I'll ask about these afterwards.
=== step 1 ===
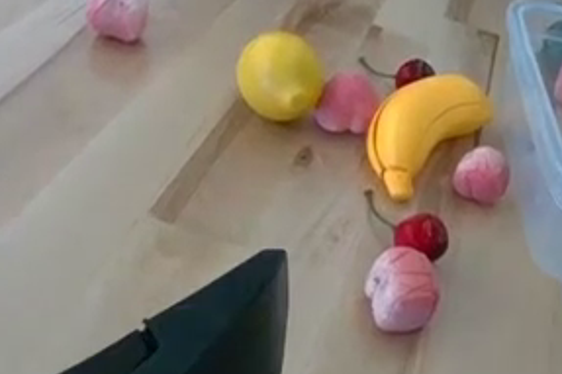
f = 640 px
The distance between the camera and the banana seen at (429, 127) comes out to 0.385 m.
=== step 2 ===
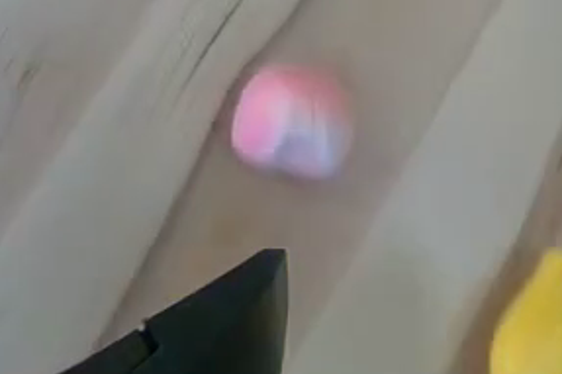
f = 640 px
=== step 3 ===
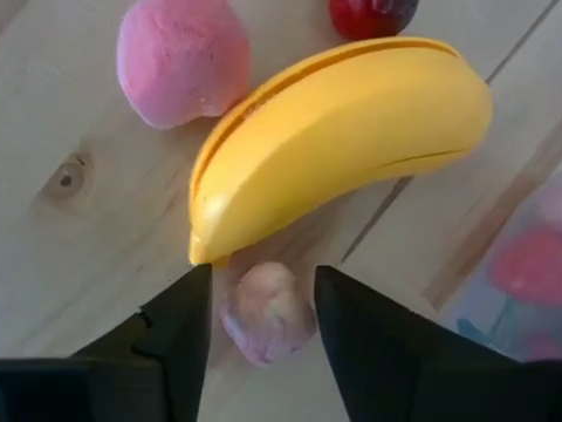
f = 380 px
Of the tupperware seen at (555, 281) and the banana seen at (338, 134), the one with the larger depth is the tupperware.
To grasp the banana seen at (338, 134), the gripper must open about 0.033 m.
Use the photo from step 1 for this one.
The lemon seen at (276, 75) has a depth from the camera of 0.378 m.
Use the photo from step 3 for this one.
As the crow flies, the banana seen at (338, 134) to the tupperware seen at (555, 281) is 0.101 m.
